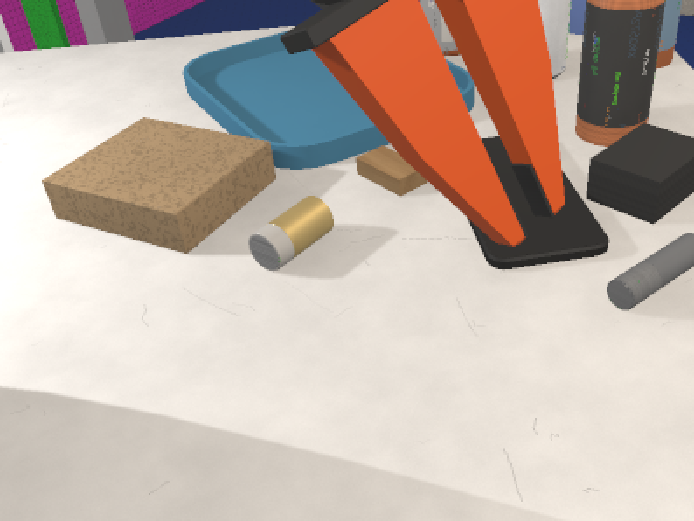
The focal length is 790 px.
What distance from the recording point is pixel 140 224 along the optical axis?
0.512 m

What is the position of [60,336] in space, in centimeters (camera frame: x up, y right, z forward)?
(-4.3, -16.0, 45.0)

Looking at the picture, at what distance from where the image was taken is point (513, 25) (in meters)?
0.259

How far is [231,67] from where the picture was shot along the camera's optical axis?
750 millimetres

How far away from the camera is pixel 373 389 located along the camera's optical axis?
0.389 m

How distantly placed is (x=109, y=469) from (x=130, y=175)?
22.9 centimetres

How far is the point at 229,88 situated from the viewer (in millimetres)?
710

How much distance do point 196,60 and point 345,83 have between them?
516 mm

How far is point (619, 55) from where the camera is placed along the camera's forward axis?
52.8 cm

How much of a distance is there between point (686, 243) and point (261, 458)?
259mm

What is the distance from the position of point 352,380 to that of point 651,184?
0.222 meters

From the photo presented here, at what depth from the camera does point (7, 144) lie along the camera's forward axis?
0.665m

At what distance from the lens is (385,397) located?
38.4cm

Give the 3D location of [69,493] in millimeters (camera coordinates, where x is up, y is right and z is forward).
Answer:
(-105, -124, 355)

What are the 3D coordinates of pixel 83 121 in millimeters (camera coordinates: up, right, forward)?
(116, -222, 688)

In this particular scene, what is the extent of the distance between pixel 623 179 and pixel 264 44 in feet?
1.317

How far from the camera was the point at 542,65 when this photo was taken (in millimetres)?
267
